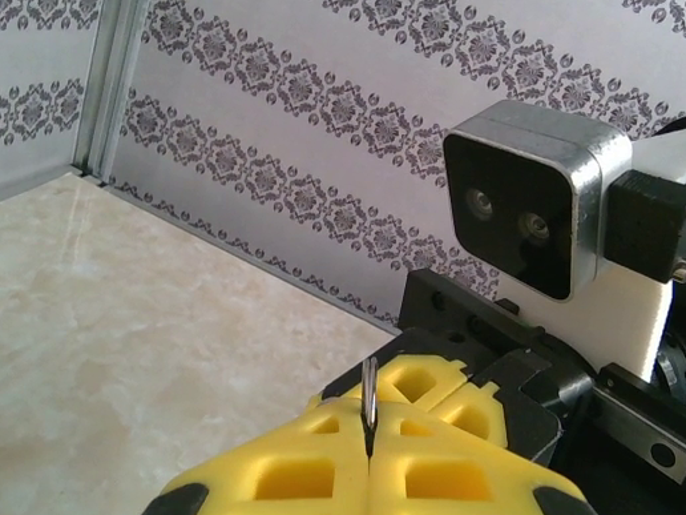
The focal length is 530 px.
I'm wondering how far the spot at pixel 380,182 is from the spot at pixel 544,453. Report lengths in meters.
0.568 meters
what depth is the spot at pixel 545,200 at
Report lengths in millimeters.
118 millimeters
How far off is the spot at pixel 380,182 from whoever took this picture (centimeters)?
67.0 centimeters
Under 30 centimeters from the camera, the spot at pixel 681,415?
yes
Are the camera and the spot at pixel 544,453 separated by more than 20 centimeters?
no
